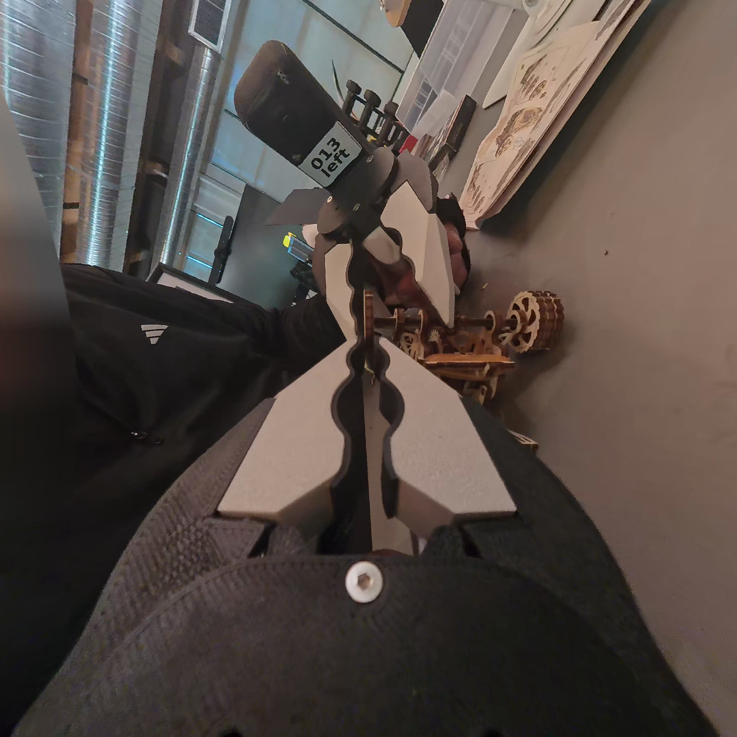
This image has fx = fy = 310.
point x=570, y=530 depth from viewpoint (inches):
2.4
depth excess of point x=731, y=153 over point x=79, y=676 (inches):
3.0
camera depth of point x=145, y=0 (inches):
93.5
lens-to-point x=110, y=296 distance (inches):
12.8
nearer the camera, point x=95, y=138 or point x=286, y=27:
point x=95, y=138
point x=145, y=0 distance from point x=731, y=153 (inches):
157.6
